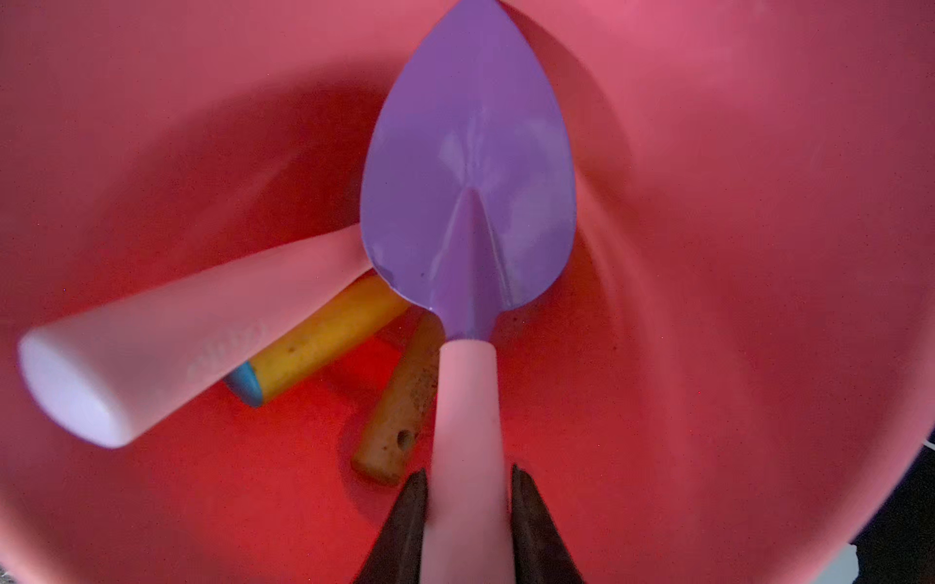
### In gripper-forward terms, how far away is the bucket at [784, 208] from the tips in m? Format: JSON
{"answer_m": 0.015}

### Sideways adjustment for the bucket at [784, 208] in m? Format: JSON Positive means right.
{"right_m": 0.074}

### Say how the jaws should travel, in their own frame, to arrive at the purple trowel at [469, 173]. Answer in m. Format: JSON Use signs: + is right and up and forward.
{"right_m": 0.001, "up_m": 0.075, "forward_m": 0.047}

